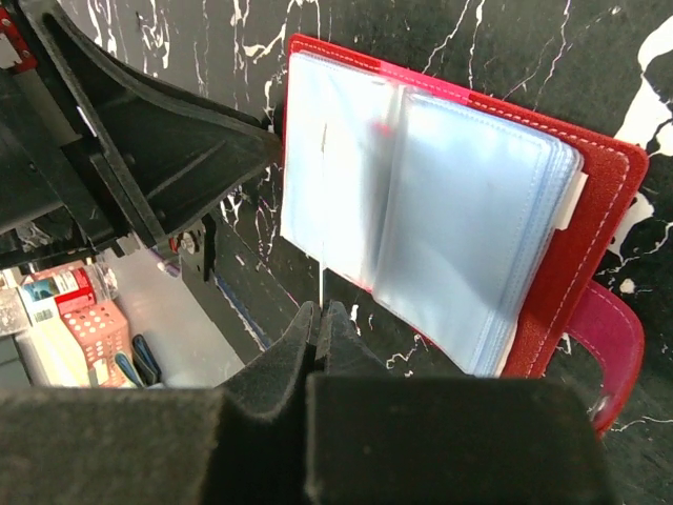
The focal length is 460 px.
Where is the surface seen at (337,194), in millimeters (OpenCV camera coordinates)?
(0, -26, 208)

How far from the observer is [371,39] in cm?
18.0

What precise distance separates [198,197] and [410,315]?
4.60 inches

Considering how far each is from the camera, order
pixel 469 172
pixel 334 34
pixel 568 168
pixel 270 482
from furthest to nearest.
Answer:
pixel 334 34 → pixel 469 172 → pixel 568 168 → pixel 270 482

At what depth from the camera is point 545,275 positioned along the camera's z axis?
0.456 feet

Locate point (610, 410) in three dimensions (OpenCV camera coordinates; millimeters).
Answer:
(84, 48, 136)

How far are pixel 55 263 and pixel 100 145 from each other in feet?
0.701

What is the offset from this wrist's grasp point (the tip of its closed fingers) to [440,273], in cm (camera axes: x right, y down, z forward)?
(4.4, -1.1, 2.1)

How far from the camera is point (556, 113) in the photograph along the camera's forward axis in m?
0.134

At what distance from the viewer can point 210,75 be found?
0.290 m

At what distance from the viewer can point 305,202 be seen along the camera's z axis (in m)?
0.227

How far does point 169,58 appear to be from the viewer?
327 mm

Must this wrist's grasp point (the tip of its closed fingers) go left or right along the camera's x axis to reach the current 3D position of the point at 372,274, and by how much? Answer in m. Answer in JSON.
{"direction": "right", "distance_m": 0.021}

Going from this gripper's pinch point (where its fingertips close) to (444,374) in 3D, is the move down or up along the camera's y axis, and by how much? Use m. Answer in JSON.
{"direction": "down", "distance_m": 0.036}

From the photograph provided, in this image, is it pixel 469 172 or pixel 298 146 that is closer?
pixel 469 172

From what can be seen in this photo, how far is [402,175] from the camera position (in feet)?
0.564

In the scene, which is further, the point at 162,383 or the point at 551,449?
the point at 162,383

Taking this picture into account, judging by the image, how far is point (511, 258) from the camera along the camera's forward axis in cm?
14.3

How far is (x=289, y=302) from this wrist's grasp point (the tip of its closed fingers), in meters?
0.155

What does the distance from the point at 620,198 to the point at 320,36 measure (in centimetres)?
14.2

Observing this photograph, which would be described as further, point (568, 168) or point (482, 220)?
point (482, 220)

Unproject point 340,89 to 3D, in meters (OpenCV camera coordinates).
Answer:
(0.002, -0.066, 0.187)

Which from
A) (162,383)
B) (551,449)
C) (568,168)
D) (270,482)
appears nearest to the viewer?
(551,449)

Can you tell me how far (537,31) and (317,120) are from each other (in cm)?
9.8

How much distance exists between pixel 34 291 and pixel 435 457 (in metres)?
0.774

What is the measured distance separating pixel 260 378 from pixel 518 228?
94mm

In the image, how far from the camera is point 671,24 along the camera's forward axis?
10.7 cm
